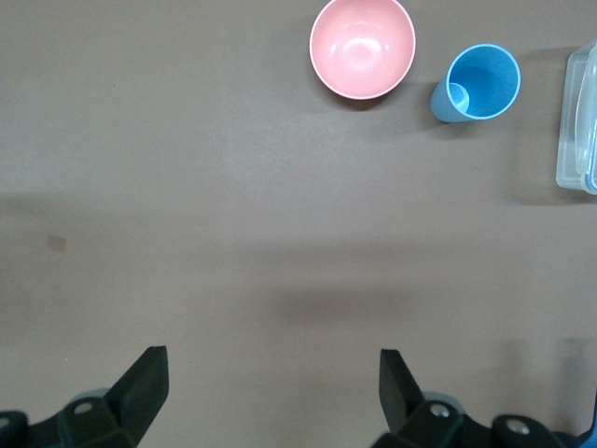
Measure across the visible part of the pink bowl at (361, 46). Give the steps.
Physical size: about 13.5 cm
Edges: (310, 49), (414, 49)
Size in the image = 414 - 310 = 104 px
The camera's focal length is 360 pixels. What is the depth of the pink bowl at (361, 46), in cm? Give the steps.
Depth = focal length * physical size / size in the image = 360 * 13.5 / 104 = 46.7 cm
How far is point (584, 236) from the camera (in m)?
0.530
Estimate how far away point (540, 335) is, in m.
0.550
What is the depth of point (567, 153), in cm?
50.3
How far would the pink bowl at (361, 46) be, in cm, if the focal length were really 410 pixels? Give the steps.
Depth = focal length * physical size / size in the image = 410 * 13.5 / 104 = 53.2 cm
